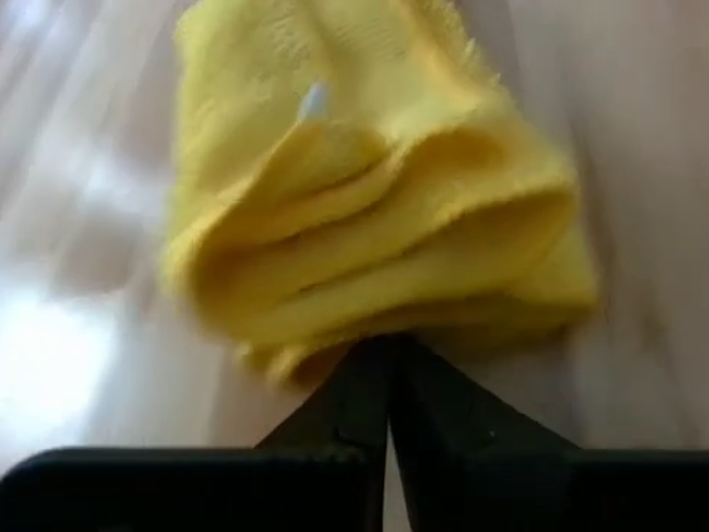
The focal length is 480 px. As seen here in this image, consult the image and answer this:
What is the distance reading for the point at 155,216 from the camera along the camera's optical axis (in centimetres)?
16.4

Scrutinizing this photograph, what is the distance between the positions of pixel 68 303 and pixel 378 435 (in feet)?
0.46

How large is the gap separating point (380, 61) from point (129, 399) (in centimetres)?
10.9

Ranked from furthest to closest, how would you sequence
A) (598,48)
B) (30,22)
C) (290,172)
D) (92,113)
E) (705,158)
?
(30,22)
(92,113)
(598,48)
(705,158)
(290,172)

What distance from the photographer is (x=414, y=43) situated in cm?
9.4

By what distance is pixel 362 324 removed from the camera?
0.299ft

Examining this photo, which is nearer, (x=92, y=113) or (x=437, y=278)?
(x=437, y=278)

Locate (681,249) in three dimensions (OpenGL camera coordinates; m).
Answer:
(0.065, 0.003, -0.095)

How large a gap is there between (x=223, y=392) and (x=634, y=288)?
0.317 ft

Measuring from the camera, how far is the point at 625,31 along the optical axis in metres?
0.13

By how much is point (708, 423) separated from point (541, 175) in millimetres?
51

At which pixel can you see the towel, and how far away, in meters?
(370, 209), 0.085 meters

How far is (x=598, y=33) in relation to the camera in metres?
0.13

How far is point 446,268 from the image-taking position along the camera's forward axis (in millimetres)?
85

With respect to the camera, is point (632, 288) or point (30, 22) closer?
point (632, 288)

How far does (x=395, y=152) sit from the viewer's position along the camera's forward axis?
0.267 ft

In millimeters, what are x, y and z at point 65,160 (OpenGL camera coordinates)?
(-126, 46, -206)

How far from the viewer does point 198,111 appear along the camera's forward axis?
0.10 meters
